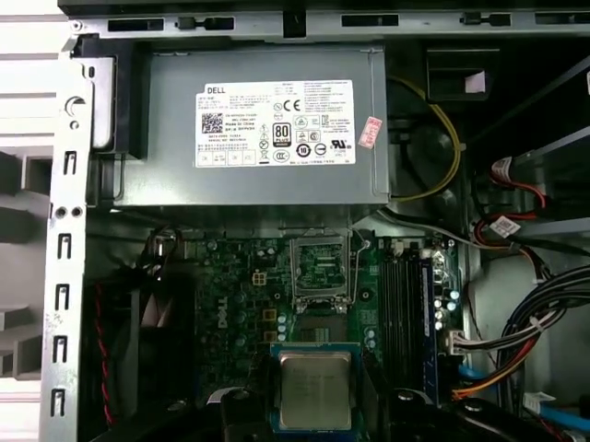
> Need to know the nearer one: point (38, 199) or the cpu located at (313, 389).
cpu located at (313, 389)
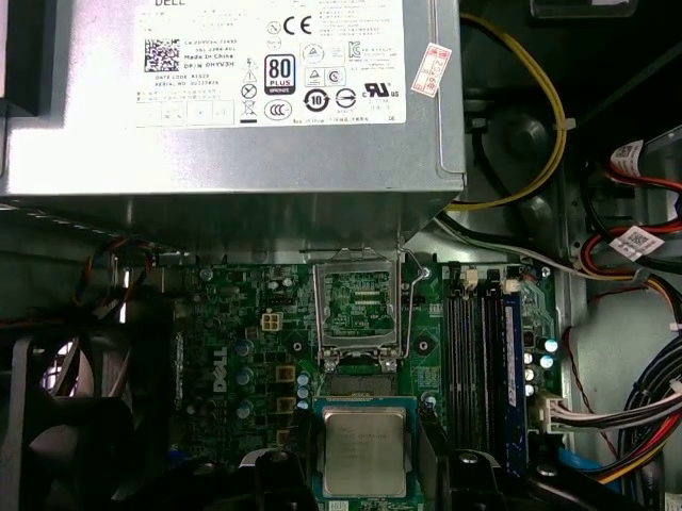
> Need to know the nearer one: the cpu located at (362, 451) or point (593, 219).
cpu located at (362, 451)
